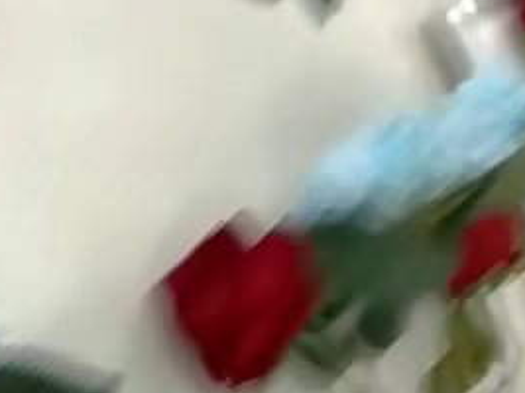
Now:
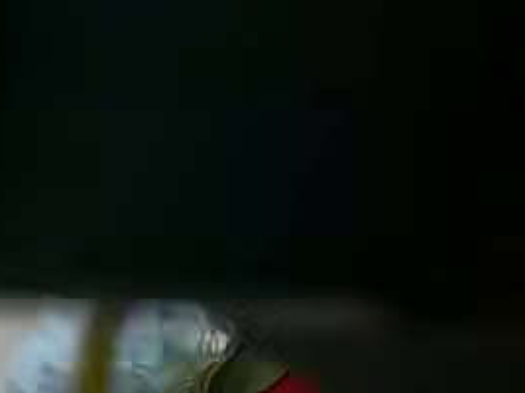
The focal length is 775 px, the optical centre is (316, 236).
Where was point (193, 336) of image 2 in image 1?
[448, 166]
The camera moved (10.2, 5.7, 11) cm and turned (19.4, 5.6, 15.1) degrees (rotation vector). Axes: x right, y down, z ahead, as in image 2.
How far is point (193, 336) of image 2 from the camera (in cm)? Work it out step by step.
Match in image 1: (448, 166)
Lens distortion: small
With the camera's turn undone = (448, 166) rotated by (-19.4, -5.6, -15.1) degrees = (385, 406)
Disparity in x = 385 − 193 = 192 px
Pixels from centre = 385 − 316 = 69 px
Depth = (focal length × move right − pixels from centre × move ahead) ÷ disparity = (775 × 10.2 − 69 × 11) ÷ 192 = (7905 − 759) ÷ 192 = 7146 ÷ 192 = 37.2 cm
